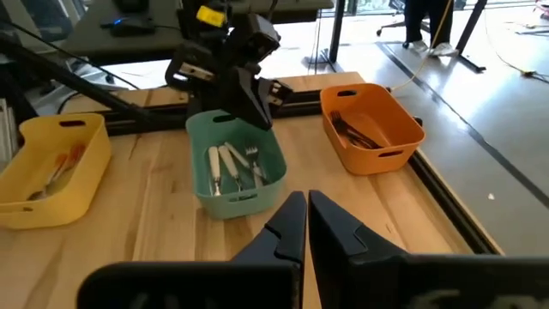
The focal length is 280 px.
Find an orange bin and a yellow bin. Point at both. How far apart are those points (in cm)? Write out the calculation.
Orange bin: at (388, 150), depth ≈ 46.3 cm
Yellow bin: at (63, 190), depth ≈ 38.3 cm
Offset across the image ≈ 48.5 cm
Depth offset = 46.3 − 38.3 = 8.0 cm
Straight-line distance = √(offset across the image² + depth offset²) = √(48.5² + 8.0²) = 49.2 cm
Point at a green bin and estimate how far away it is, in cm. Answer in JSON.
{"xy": [233, 203], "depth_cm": 40.6}
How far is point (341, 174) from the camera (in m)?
0.521
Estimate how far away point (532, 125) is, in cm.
203.1
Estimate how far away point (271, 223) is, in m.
0.075
